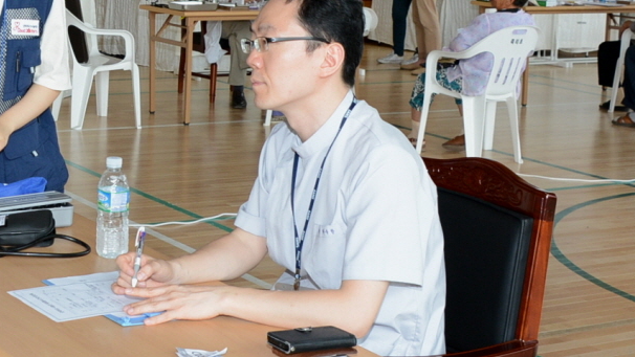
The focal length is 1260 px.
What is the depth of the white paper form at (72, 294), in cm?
217.0
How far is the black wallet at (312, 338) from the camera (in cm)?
193.5
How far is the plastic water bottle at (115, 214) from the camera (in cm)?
249.2
